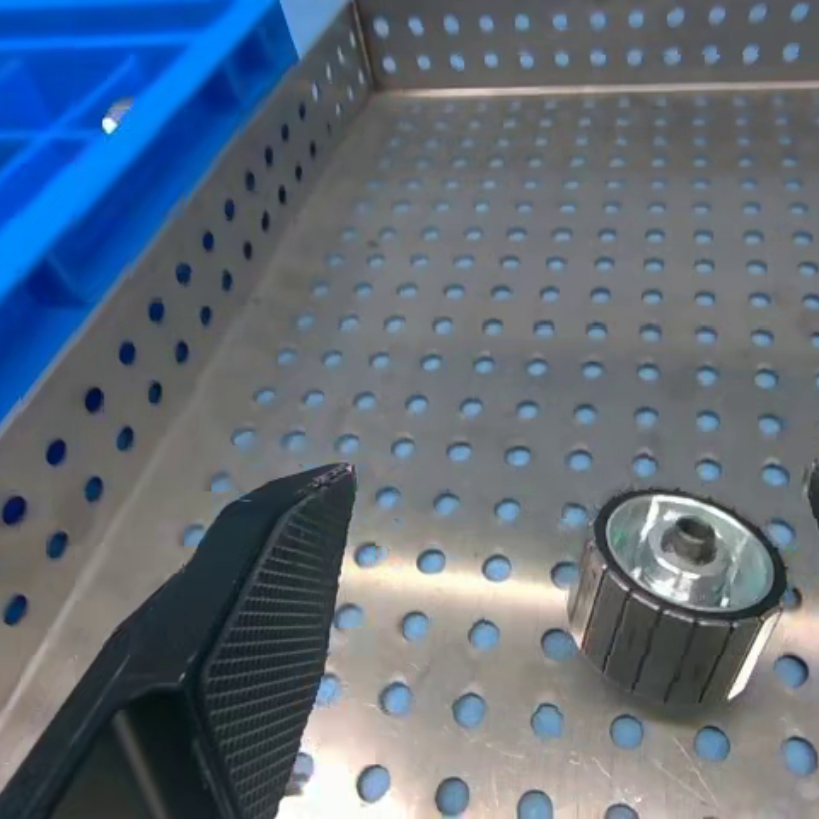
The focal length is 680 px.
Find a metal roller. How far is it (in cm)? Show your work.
Position in the image: (676, 596)
Edge pixels: (636, 693), (712, 503)
Apparent span = sqrt((712 - 636)^2 + (693 - 503)^2) = 205 px
True span: about 5.0 cm
Distance from the camera = focal length * true span / apparent span = 680 * 5.0 / 205 = 16.6 cm
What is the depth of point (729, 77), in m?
0.348
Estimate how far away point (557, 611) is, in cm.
18.1
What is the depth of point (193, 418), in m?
0.240
